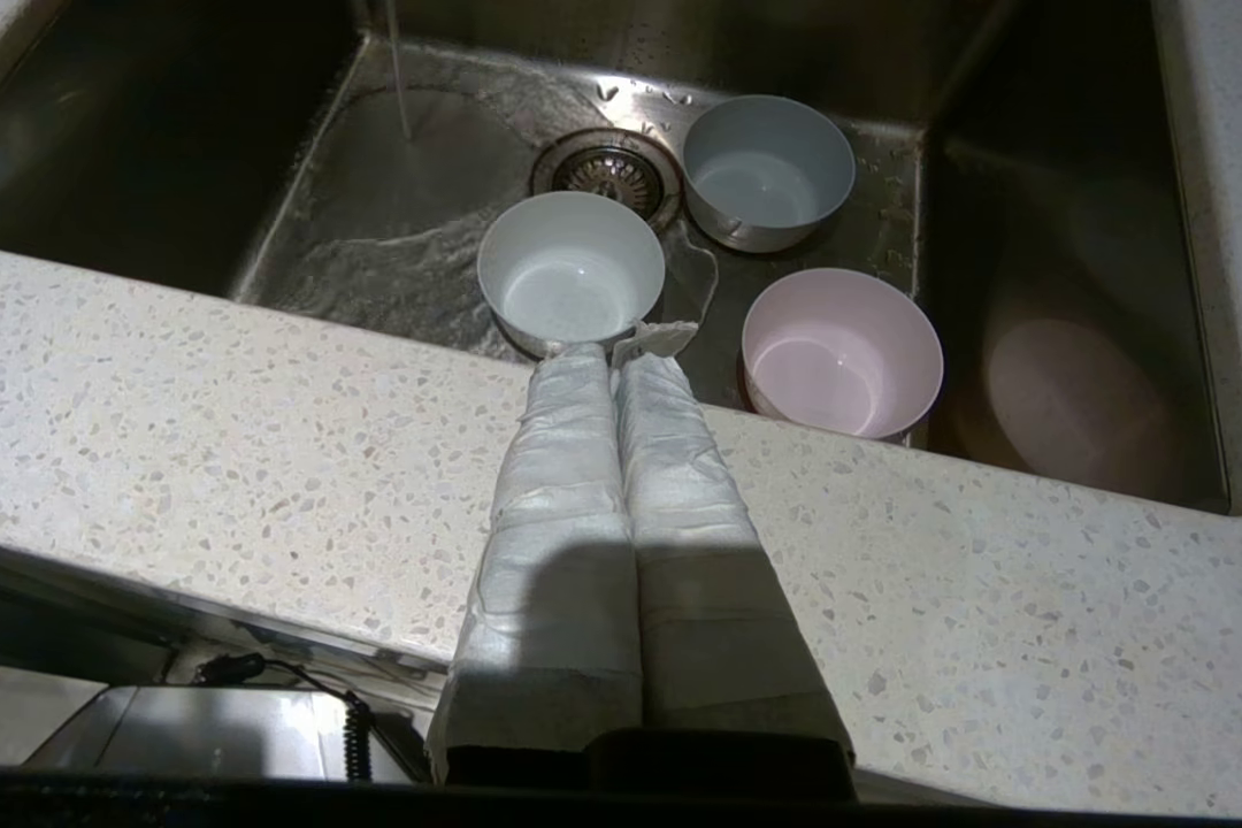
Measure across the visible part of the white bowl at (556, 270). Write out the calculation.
Physical size: about 12.8 cm
Edges: (480, 286), (662, 250)
Size in pixels = sqrt((662 - 480)^2 + (286 - 250)^2) = 186 px
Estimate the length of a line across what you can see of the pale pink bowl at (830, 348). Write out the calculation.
Physical size: about 13.3 cm
Edges: (743, 329), (943, 373)
Size in pixels = sqrt((943 - 743)^2 + (373 - 329)^2) = 205 px
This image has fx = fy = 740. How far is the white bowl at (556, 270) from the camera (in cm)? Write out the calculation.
Depth = focal length * physical size / size in pixels = 740 * 12.8 / 186 = 50.9 cm
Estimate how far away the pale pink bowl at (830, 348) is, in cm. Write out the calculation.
Depth = focal length * physical size / size in pixels = 740 * 13.3 / 205 = 48.0 cm
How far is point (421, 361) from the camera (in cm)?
23.9
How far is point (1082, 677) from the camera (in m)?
0.20
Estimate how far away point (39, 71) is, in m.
0.35
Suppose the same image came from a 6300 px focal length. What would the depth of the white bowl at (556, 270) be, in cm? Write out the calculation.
Depth = focal length * physical size / size in pixels = 6300 * 12.8 / 186 = 433.5 cm
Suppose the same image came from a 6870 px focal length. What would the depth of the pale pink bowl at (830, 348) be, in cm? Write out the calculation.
Depth = focal length * physical size / size in pixels = 6870 * 13.3 / 205 = 445.7 cm
